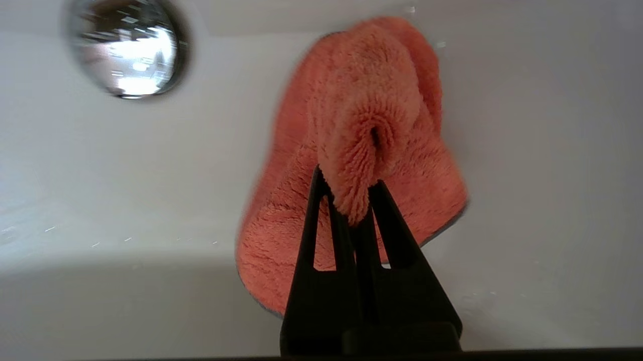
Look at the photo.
In this image, which is closer: the spot at (167, 342) or the plug near (128, 47)? Format: JSON Answer: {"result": "plug near (128, 47)"}
In this image, which is closer: the spot at (223, 341) or the spot at (241, 126)? Format: JSON Answer: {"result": "spot at (241, 126)"}
In this image, which is closer: the spot at (166, 261) or the spot at (297, 46)? Format: JSON Answer: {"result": "spot at (297, 46)"}
the spot at (18, 294) further than 10cm from cam
Format: JSON Answer: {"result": true}
Say the depth of the spot at (17, 241). Answer in centimeters. Format: JSON Answer: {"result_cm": 24.9}
How far is the plug near (128, 47) away from the spot at (241, 126) (centimeters)? Format: JSON Answer: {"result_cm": 7.8}
How far from the spot at (167, 342) is the spot at (297, 46) (centimeters)? Format: JSON Answer: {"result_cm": 24.2}
